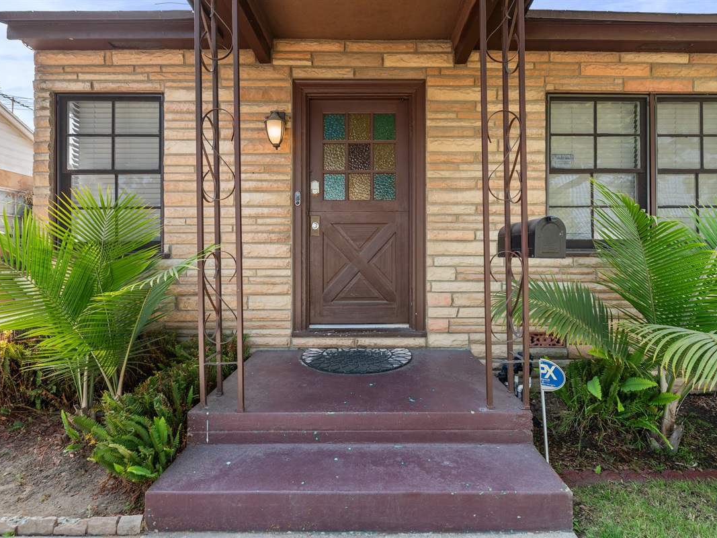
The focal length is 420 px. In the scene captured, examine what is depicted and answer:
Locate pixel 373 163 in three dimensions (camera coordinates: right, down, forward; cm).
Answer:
(13, -93, 370)

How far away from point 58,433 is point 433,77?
149 inches

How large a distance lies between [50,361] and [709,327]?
3.90 metres

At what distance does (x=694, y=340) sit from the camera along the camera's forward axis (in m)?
1.95

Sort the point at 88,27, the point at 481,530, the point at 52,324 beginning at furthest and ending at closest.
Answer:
the point at 88,27, the point at 52,324, the point at 481,530

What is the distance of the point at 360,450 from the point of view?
2.21 metres

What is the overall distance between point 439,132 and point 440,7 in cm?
90

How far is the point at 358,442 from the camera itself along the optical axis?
2287 mm

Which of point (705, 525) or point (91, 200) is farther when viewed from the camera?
point (91, 200)

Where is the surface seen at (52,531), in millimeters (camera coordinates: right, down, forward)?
(-1379, 1184, 1896)

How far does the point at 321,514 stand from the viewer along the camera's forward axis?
184 cm

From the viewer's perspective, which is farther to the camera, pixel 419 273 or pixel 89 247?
pixel 419 273

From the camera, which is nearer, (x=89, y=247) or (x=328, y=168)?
(x=89, y=247)

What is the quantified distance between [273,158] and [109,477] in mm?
2479

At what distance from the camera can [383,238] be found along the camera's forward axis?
3.70m

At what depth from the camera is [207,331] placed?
345cm

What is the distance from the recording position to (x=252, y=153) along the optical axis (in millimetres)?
3513

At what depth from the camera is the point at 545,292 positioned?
2706mm

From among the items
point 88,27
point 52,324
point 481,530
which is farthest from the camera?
point 88,27

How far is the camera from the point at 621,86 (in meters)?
3.60

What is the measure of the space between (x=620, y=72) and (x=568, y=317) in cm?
243

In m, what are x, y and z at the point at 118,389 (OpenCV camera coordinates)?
(-1.52, 0.77, 2.67)

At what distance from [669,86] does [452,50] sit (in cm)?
193
